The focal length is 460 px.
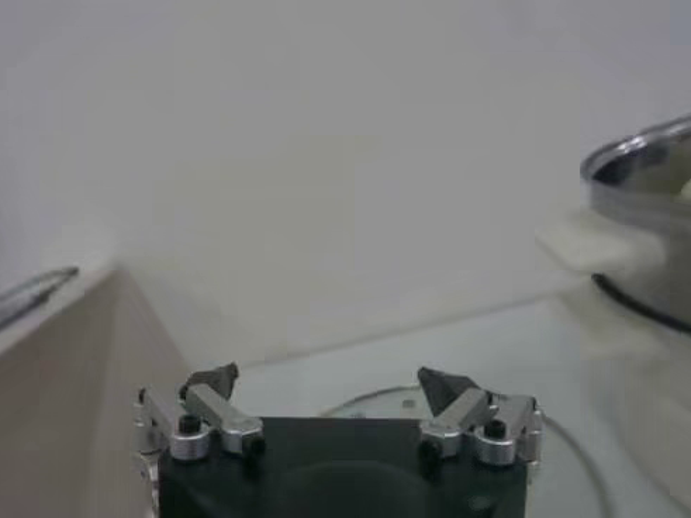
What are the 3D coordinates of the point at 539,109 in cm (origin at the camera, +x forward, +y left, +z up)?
(54.5, -22.1, 17.1)

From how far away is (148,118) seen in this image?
1.820ft

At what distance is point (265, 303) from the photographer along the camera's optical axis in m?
0.63

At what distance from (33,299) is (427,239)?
1.498 ft

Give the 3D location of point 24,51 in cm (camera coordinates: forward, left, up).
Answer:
(53.1, 39.0, 25.2)

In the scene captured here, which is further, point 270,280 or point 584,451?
point 270,280

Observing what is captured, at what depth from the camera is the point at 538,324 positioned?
0.57 m

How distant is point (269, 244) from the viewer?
0.60 meters

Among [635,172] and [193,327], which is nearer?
[635,172]

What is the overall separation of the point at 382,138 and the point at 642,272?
0.35 metres

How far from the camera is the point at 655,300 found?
10.94 inches

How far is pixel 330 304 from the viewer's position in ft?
2.06

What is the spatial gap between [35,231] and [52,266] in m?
0.05

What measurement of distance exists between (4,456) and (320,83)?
76.8 cm

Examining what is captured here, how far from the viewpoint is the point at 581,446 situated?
1.278 ft

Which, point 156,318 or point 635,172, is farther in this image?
point 156,318

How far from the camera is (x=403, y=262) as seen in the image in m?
0.61

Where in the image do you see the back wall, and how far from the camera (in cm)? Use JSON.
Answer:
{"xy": [324, 155], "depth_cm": 56.6}

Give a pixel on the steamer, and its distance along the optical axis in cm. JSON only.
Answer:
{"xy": [688, 225], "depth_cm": 23.8}
